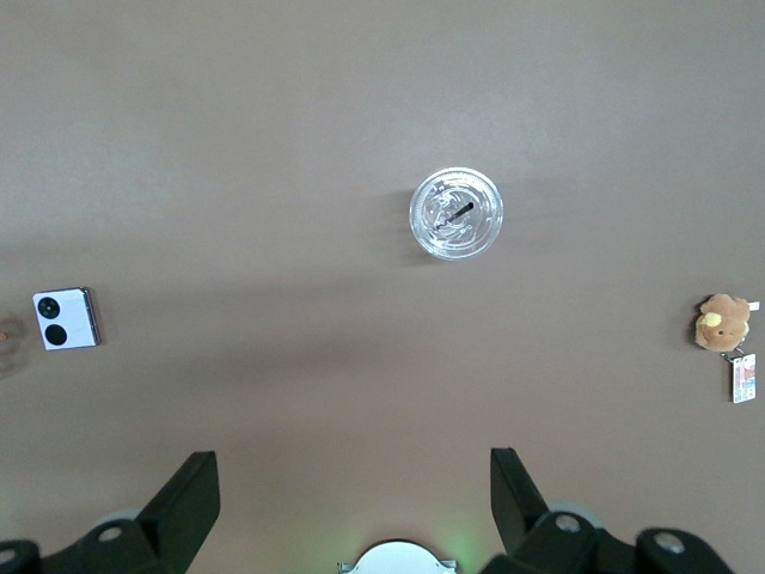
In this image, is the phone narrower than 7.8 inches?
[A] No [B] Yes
B
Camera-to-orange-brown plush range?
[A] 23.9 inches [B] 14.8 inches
A
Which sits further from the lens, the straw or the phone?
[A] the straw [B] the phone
B
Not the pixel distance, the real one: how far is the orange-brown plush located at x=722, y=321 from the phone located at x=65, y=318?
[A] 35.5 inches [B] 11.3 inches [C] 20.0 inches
A
